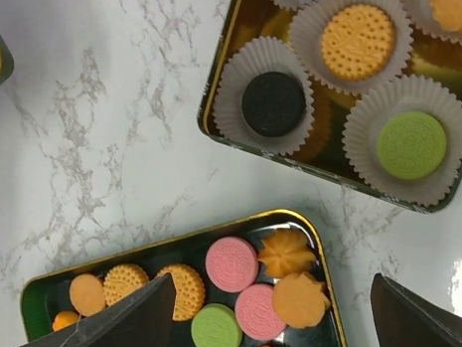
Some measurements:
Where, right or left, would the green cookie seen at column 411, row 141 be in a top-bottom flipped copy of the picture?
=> right
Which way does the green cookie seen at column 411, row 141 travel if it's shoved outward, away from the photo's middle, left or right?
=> right
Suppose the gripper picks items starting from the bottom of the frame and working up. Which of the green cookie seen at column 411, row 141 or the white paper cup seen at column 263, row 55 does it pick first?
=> the green cookie
